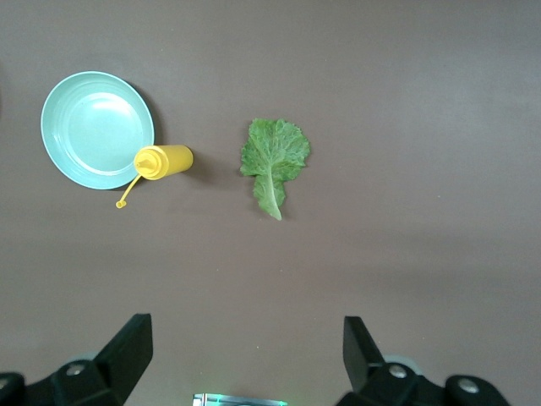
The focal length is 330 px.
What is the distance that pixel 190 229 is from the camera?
61.3 cm

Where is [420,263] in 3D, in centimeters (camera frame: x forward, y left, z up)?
(60.6, -27.5, -11.0)

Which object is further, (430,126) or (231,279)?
(231,279)

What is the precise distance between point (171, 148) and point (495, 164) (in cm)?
54.9

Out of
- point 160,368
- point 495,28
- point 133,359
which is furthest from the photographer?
point 160,368

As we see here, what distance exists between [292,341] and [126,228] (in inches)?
15.38

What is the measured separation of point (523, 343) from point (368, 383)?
0.729m

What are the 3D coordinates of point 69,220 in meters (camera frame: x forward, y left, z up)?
(0.619, 0.387, -0.030)

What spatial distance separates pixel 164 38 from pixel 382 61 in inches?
14.51

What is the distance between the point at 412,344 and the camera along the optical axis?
638 millimetres

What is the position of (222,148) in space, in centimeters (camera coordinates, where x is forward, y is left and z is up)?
(58.1, 8.9, 10.0)

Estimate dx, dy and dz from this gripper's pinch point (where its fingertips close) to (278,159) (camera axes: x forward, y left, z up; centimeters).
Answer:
(40.0, -2.1, 13.7)

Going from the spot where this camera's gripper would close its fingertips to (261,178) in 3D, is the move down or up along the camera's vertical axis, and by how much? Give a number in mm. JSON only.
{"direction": "up", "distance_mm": 106}

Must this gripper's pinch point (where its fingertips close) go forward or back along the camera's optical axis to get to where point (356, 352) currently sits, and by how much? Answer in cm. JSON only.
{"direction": "back", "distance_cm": 3.8}

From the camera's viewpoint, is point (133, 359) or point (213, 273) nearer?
point (133, 359)

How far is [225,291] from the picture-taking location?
0.633 m

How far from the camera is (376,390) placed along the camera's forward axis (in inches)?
3.75

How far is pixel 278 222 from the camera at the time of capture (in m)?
0.604

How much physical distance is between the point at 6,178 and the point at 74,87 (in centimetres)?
22.7

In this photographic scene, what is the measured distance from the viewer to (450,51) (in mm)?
534

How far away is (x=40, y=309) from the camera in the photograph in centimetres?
65.8

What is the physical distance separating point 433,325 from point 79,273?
0.698 metres

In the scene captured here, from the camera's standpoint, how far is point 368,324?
634 millimetres

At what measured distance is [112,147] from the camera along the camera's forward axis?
58.1 cm

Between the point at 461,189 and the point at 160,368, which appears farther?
the point at 160,368

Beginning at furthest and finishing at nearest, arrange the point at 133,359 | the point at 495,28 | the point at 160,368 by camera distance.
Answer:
the point at 160,368 → the point at 495,28 → the point at 133,359

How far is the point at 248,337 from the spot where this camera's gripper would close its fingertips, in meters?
0.529
